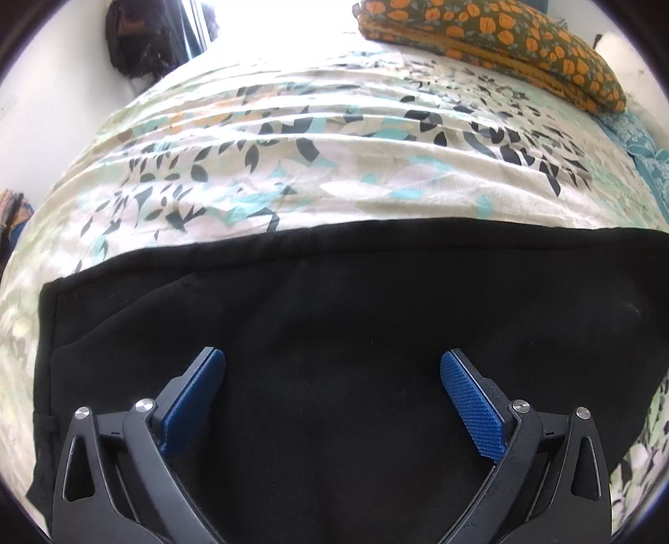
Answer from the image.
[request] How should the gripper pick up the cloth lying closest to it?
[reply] Pinch it gently near an edge and lift slowly so it doesn't bunch up or drag the bedding along.
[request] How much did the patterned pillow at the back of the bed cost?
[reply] Can't tell from the photo
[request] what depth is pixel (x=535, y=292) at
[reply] 11.8 cm
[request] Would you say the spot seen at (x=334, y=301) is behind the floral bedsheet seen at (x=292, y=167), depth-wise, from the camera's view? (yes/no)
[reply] No
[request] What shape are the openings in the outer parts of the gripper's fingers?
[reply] Roughly triangular
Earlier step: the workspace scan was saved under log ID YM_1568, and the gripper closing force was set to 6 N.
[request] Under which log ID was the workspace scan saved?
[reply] The workspace scan was saved under log ID YM_1568.
